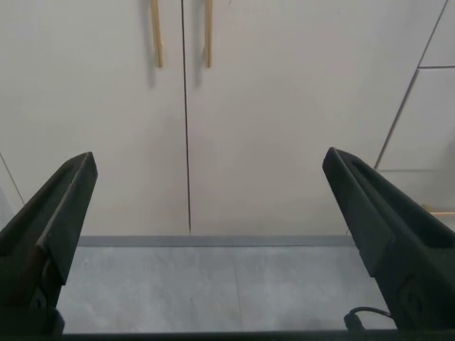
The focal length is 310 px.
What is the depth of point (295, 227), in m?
0.782
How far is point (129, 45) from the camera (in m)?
0.511
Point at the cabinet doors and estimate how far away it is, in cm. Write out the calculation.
Location: (284, 123)
Edge pixels: (189, 117), (393, 117)
Span in the image = 393 - 189 = 204 px
Real span ≈ 39.0 cm
Distance = focal length * real span / span in the image = 310 * 39.0 / 204 = 59.3 cm
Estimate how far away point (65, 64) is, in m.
0.532
